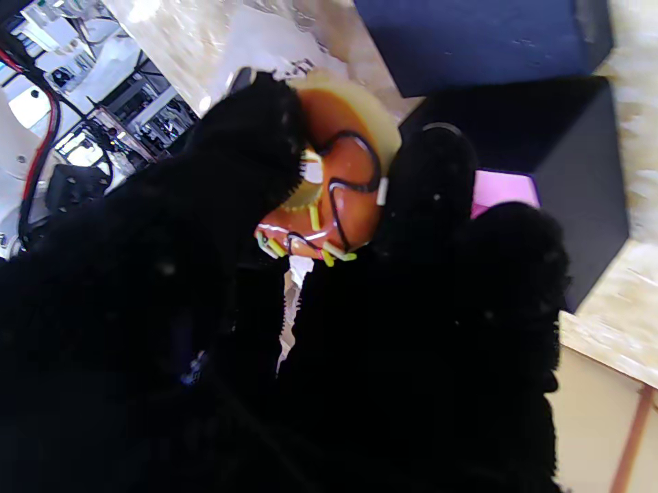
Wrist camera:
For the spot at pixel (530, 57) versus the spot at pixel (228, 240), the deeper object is the spot at pixel (530, 57).
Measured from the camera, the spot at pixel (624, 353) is 399 millimetres away.
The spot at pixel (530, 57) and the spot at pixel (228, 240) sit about 203 millimetres from each other.
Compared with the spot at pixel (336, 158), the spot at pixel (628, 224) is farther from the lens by 159 millimetres.
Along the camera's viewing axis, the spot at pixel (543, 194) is 200 millimetres out.
